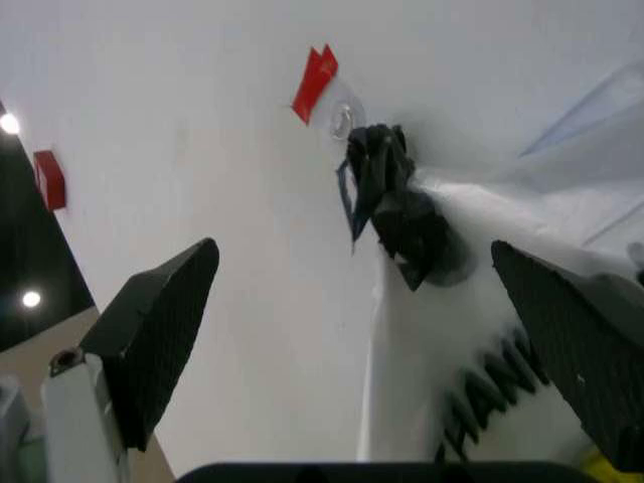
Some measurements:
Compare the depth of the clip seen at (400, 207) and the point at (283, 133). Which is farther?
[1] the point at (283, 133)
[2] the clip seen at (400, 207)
1
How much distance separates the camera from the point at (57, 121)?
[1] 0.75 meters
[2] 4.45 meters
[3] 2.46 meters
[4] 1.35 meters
1
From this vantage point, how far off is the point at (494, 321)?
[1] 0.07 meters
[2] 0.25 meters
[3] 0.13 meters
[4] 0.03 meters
2
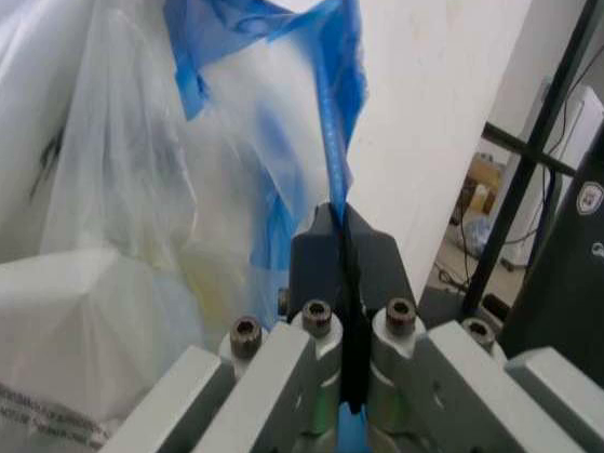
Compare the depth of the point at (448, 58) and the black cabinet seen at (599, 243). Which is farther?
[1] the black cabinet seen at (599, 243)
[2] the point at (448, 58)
1
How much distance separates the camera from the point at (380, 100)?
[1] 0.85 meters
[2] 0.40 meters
2
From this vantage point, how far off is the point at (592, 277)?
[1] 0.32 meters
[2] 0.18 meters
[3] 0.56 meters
3
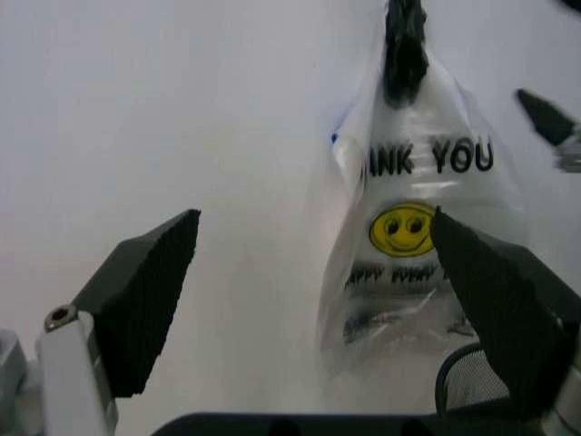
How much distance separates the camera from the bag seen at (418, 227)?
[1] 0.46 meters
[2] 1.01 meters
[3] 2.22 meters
1
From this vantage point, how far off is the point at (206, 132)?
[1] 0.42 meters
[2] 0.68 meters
1
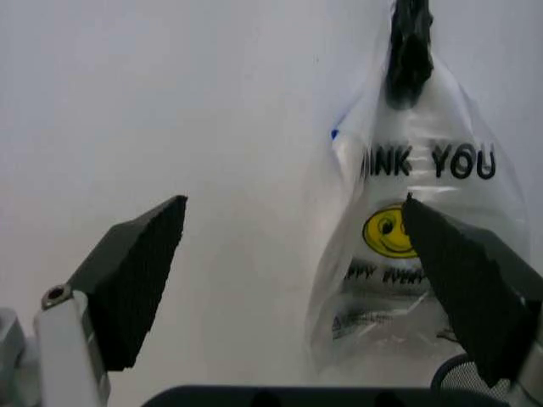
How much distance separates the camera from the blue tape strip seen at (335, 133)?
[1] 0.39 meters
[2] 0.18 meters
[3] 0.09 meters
1
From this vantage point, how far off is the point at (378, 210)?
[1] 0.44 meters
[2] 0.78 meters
1
